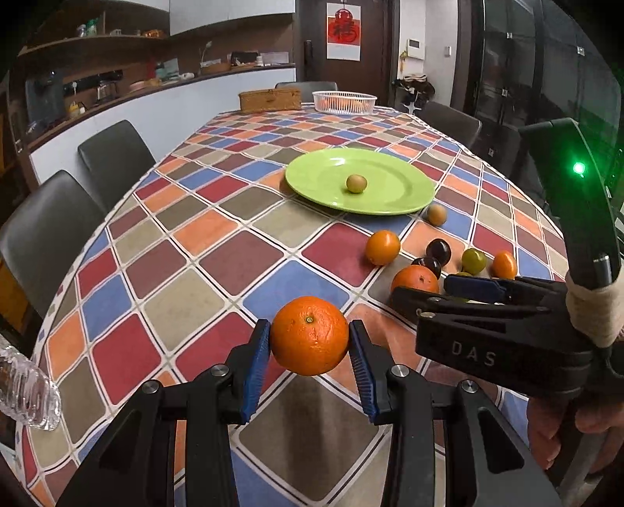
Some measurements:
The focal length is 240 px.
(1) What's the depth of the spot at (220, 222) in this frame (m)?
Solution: 0.269 meters
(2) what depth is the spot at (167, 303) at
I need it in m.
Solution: 0.188 meters
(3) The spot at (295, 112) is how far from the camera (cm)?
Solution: 76.5 centimeters
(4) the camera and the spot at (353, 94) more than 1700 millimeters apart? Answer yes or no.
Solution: No
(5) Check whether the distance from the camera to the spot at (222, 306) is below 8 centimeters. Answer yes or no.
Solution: No
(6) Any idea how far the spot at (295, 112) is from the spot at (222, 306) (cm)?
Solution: 83.4 centimeters
